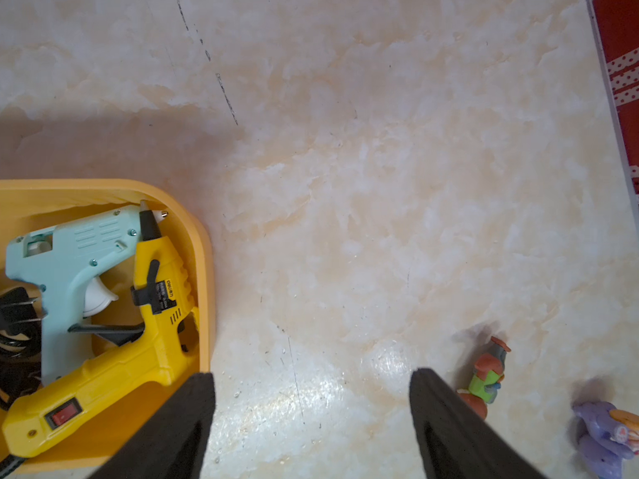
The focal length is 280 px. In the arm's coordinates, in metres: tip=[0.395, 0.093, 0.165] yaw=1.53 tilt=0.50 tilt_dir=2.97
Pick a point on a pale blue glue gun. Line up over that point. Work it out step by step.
Pale blue glue gun: pixel (61, 256)
Going straight down, the gripper lands at: (297, 301)
Offset right in the picture ≈ -0.175 m
Offset up in the picture ≈ 0.039 m
Picture right, in the arm's axes = (cos(yaw), sin(yaw)) = (cos(1.53), sin(1.53)) = (0.041, 0.999)
Picture up, in the arm's axes = (-sin(yaw), cos(yaw)) = (-0.999, 0.041)
Move = offset right * picture right + offset up * picture up = -0.175 * (0.041, 0.999) + 0.039 * (-0.999, 0.041) = (-0.046, -0.173) m
Target = tip + move = (0.395, 0.093) + (-0.046, -0.173) = (0.349, -0.080) m
Distance to move = sqrt((-0.046)^2 + (-0.173)^2) = 0.179 m
Already lined up (within 0.02 m)? 0.179 >= 0.02, so no
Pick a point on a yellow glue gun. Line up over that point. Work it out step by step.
Yellow glue gun: pixel (45, 417)
Going straight down, the gripper lands at: (297, 301)
Offset right in the picture ≈ -0.153 m
Offset up in the picture ≈ -0.050 m
Picture right, in the arm's axes = (cos(yaw), sin(yaw)) = (cos(1.53), sin(1.53)) = (0.041, 0.999)
Picture up, in the arm's axes = (-sin(yaw), cos(yaw)) = (-0.999, 0.041)
Move = offset right * picture right + offset up * picture up = -0.153 * (0.041, 0.999) + (-0.050) * (-0.999, 0.041) = (0.044, -0.155) m
Target = tip + move = (0.395, 0.093) + (0.044, -0.155) = (0.439, -0.062) m
Distance to move = sqrt(0.044^2 + (-0.155)^2) = 0.161 m
Already lined up (within 0.02 m)? 0.161 >= 0.02, so no
